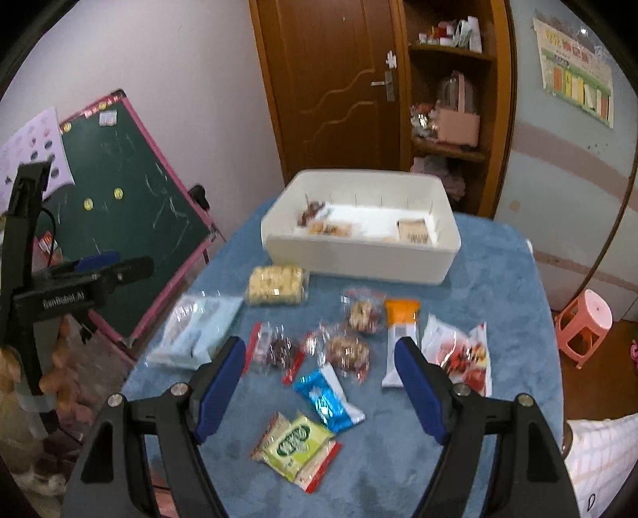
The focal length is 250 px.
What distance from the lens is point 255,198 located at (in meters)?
1.493

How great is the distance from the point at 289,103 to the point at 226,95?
0.468 metres

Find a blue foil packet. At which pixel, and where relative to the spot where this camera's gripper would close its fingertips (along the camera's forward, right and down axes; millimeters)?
(329, 399), offset (116, 10, 101)

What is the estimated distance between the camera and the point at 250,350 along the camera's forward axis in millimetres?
323

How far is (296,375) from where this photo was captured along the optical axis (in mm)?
290

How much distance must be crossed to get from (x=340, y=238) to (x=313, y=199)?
0.264 m

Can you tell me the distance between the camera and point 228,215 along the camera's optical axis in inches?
50.76

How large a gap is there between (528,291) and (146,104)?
1304 mm

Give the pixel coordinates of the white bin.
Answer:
(359,259)

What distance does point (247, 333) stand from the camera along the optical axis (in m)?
0.345

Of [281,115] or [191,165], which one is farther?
[281,115]

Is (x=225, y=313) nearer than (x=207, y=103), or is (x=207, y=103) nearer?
(x=225, y=313)

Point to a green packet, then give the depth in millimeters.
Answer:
[297,452], 200 millimeters

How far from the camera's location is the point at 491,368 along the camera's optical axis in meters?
0.248

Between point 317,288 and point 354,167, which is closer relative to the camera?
point 317,288

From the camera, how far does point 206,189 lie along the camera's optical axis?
1081 millimetres

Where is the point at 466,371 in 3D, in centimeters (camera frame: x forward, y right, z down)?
(22.1, 16.4, 10.9)

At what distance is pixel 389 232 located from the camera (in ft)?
1.548

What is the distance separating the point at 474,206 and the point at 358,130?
0.871 m

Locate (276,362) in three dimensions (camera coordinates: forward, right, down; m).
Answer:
(0.296, -0.055, 0.113)
